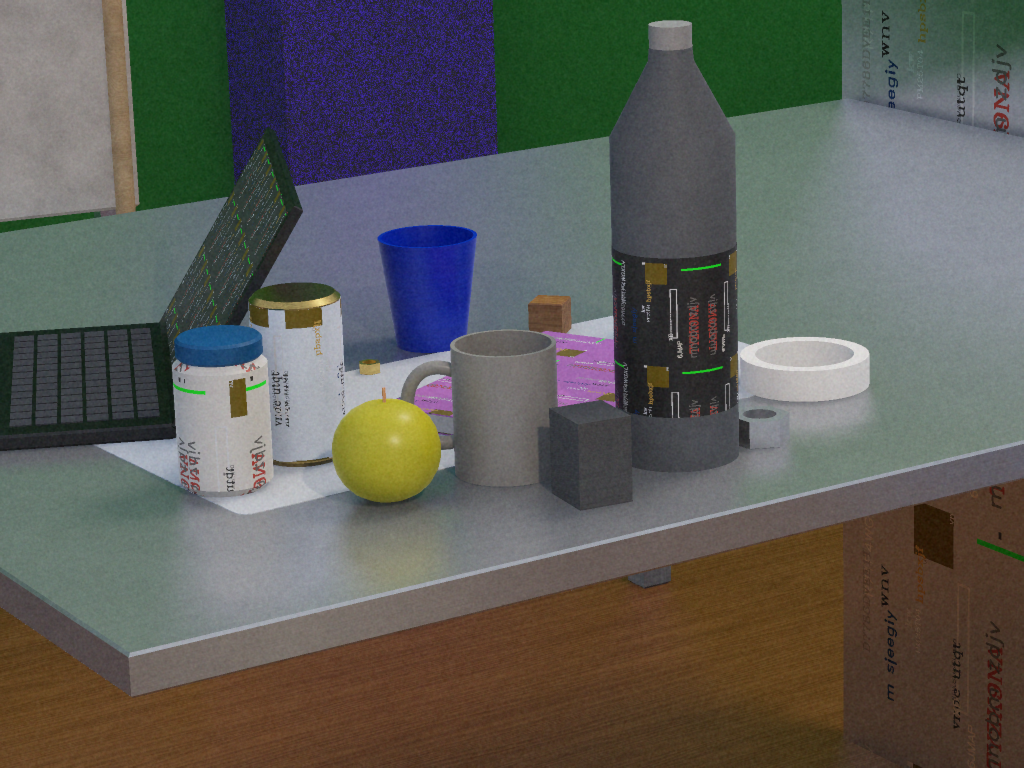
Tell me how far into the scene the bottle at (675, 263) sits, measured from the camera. Approximately 2.14 metres
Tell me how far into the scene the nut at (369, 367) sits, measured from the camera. Approximately 2.45 metres
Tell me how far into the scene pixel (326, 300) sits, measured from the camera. Approximately 2.20 metres
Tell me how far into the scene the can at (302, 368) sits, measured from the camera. Approximately 2.20 metres
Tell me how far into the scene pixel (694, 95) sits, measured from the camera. Approximately 2.13 metres
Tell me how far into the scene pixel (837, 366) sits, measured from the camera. Approximately 2.34 metres
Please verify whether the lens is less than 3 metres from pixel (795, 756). No
